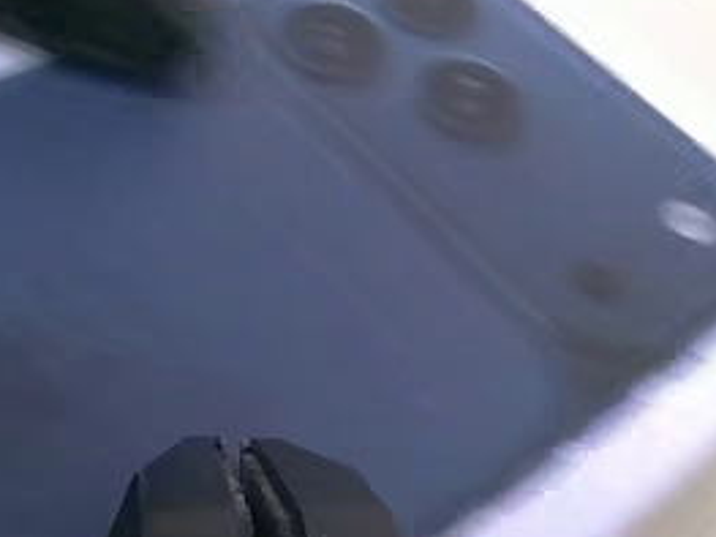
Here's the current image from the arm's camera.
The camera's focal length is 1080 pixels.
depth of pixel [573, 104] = 16 cm
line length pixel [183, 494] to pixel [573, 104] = 11 cm
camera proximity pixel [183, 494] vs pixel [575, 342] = pixel [183, 494]
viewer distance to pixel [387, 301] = 13 cm
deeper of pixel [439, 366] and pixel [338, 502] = pixel [439, 366]
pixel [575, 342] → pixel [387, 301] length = 2 cm
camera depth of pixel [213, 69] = 15 cm
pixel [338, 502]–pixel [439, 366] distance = 5 cm
